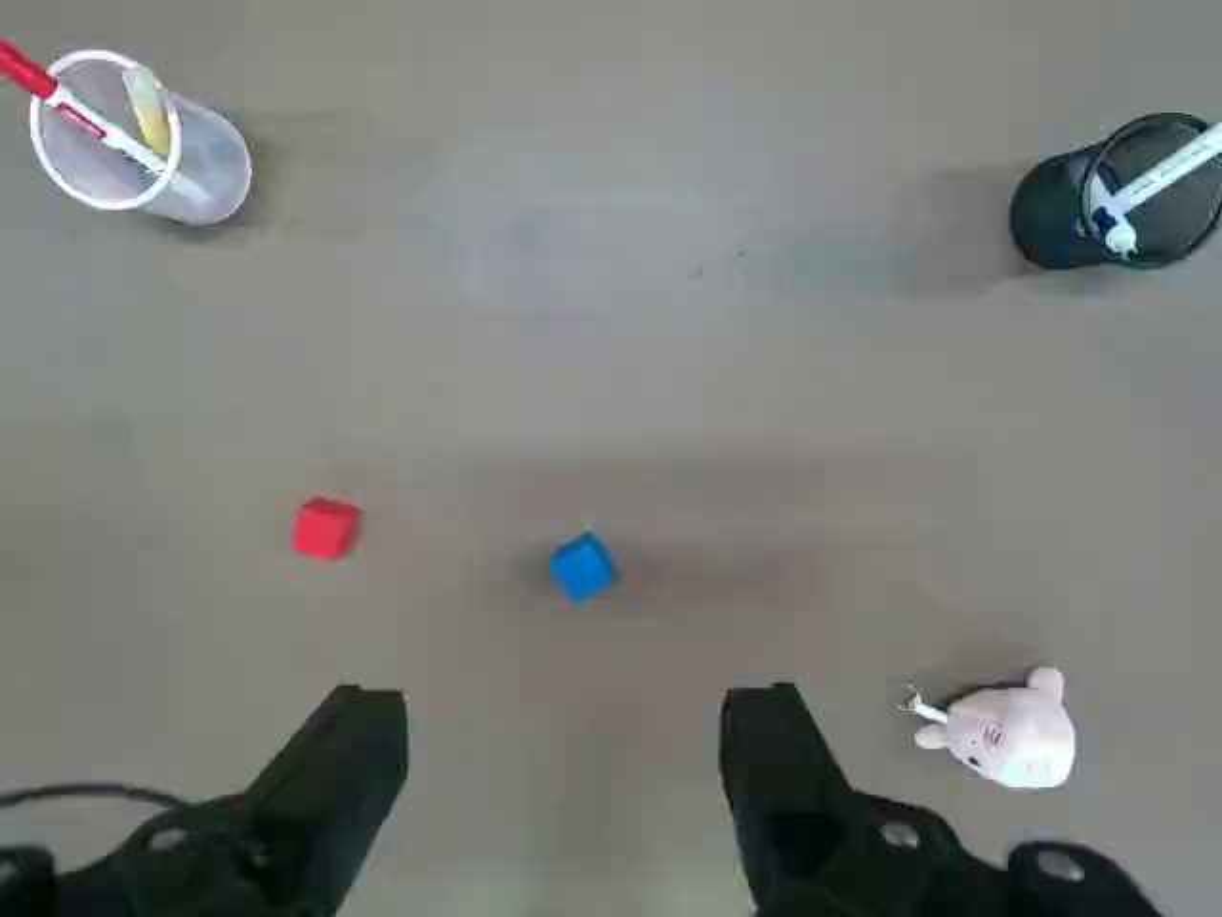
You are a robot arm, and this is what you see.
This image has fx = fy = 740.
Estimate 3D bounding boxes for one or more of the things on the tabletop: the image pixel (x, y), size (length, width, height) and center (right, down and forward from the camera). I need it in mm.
white mesh pen holder: [203, 176], [106, 92, 77], [-314, -212, 508] mm
red cube: [327, 530], [38, 38, 44], [-215, 52, 569] mm
blue cube: [583, 568], [43, 43, 38], [-21, 81, 575] mm
pink plush toy: [1014, 738], [124, 72, 51], [315, 222, 589] mm

